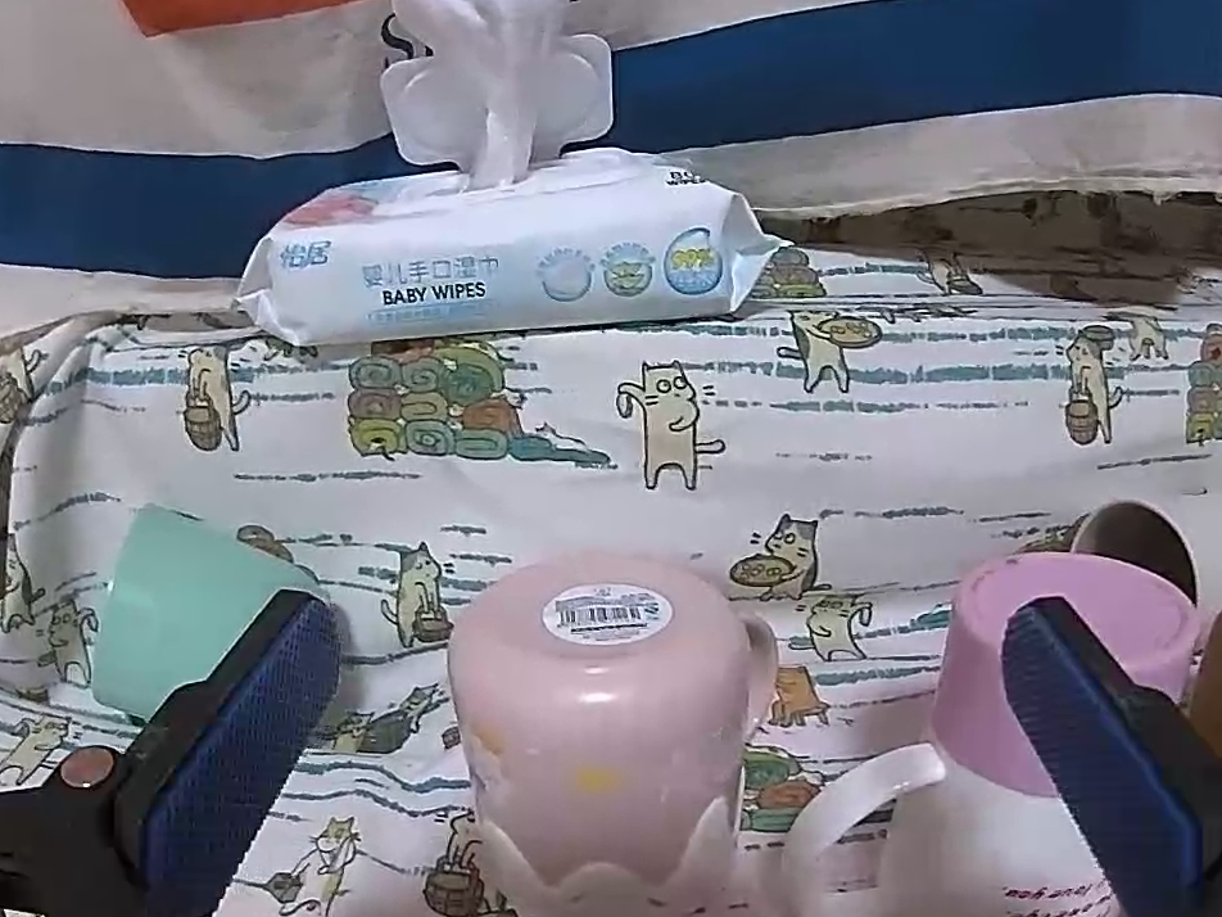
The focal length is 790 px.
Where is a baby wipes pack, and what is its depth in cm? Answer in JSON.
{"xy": [601, 233], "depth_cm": 30.2}
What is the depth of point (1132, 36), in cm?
30.2
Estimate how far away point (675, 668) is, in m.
0.187
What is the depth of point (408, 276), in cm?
29.1
